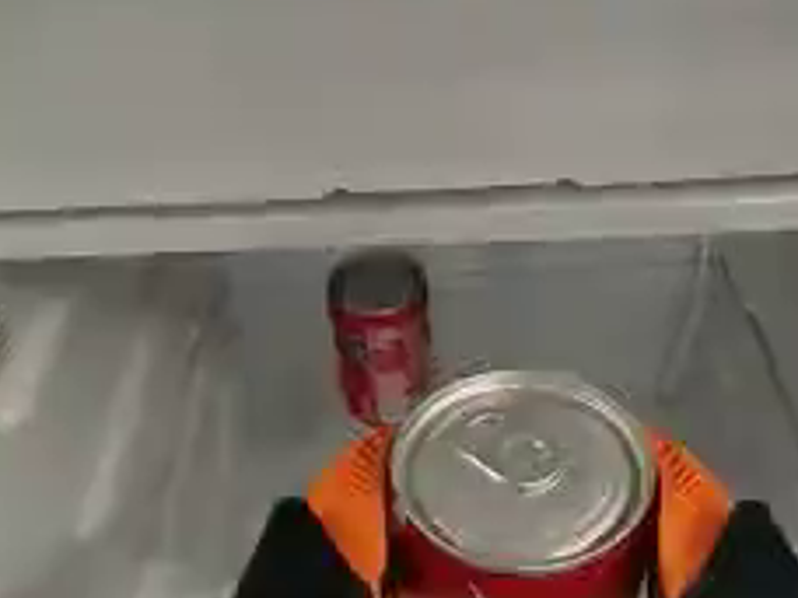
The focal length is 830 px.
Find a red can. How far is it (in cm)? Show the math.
Location: (376, 292)
Edges: (338, 341), (428, 334)
Span in pixels = √((428 − 338)² + (341 − 334)²) = 90 px
Physical span ≈ 5.1 cm
Depth = focal length × physical span / span in pixels = 830 × 5.1 / 90 = 47.0 cm
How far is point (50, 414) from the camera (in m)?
0.356
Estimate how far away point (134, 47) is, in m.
0.224
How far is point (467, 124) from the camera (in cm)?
25.7
